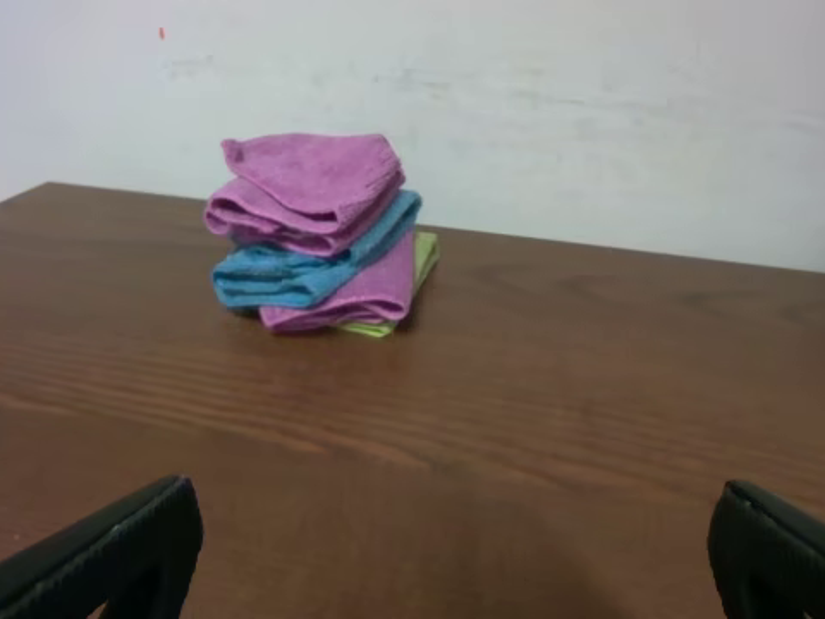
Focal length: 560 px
1. is the light-blue soft cloth near <265, 275> more right than the gripper fingers
(Y/N)
N
2. Lateral offset direction of the purple soft cloth near <372, 300> relative to the TCP: left or right?
left
3. how much further forward from the gripper tips to the light-blue soft cloth near <265, 275>
Roughly is fine.
~12 inches
4. I want to know how far the purple soft cloth near <372, 300> is from the camera. Roughly is fine.
~16 inches
